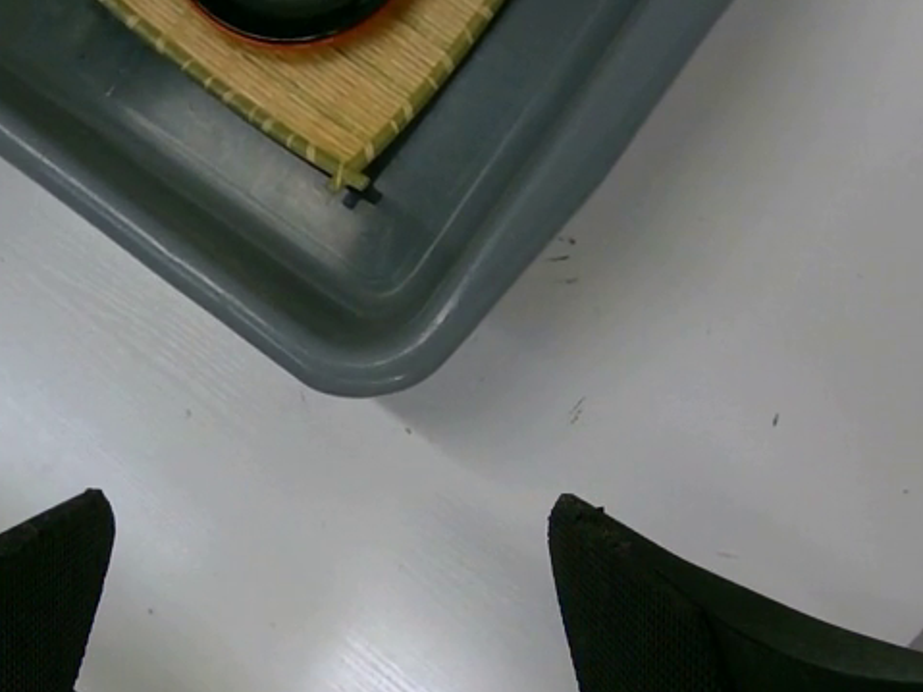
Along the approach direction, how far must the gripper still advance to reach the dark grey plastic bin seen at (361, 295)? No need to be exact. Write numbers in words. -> two hundred fifty-three millimetres
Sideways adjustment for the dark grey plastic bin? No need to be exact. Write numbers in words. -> six millimetres right
